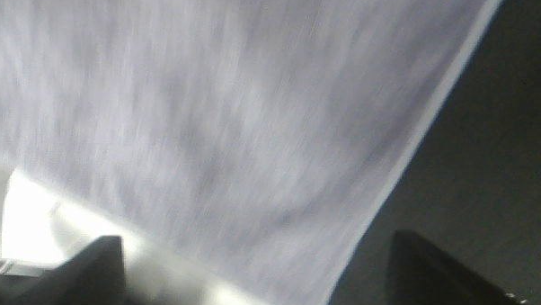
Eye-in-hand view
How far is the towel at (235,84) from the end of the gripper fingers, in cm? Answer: 14.0
